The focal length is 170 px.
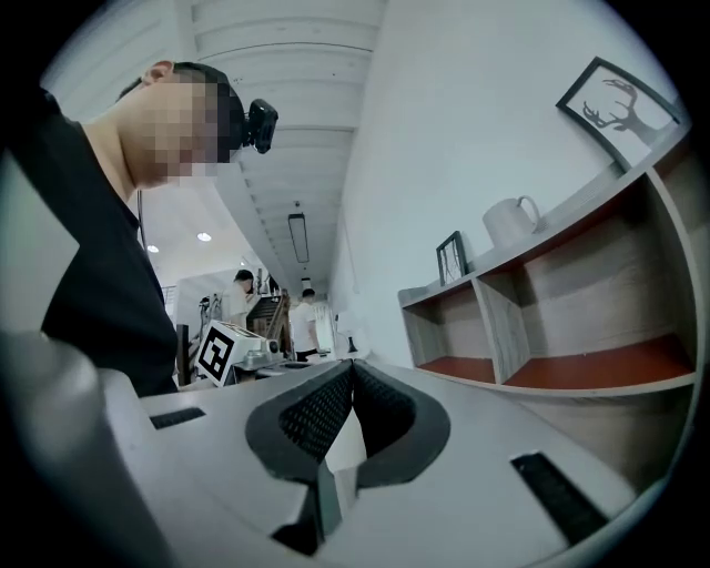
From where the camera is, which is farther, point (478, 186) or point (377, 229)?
point (377, 229)

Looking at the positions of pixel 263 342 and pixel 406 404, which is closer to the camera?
pixel 406 404

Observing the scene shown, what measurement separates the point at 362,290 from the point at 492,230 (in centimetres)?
124.3

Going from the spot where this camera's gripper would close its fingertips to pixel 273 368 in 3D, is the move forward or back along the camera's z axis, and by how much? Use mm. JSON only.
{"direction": "forward", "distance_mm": 68}

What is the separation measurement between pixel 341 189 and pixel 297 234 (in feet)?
2.635

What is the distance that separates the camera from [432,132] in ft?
1.434

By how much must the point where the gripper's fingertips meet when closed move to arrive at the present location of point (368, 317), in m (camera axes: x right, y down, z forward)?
(0.115, 0.246, 1.255)

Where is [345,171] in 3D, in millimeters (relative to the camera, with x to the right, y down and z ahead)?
(-115, -1241, 1686)

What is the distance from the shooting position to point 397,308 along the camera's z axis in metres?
0.855

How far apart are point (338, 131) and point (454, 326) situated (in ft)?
5.814

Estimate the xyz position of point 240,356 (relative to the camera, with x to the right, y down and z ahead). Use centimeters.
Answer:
(-13.6, 8.8, 16.5)

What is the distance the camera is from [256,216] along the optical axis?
2035 millimetres

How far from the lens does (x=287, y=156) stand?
1390mm

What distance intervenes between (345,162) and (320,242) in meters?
1.573

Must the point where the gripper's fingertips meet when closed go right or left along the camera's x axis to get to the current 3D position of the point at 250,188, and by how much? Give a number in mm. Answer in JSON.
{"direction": "left", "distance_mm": 1226}

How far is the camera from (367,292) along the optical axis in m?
1.339

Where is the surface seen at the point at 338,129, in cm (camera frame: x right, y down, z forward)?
(-15.4, -139.3, 121.5)

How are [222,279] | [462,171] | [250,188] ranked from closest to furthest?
[462,171]
[250,188]
[222,279]

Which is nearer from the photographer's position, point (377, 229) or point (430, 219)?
point (430, 219)

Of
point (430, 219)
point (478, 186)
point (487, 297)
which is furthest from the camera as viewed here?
point (430, 219)

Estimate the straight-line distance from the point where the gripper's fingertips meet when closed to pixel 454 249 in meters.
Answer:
0.465

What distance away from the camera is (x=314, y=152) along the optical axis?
140.9 centimetres

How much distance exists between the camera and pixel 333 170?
1650 millimetres

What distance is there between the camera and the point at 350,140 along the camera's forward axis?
1342 mm

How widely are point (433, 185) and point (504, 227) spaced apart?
0.364 meters

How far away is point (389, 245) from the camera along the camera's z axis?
0.880 metres

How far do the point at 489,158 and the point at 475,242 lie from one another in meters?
0.219
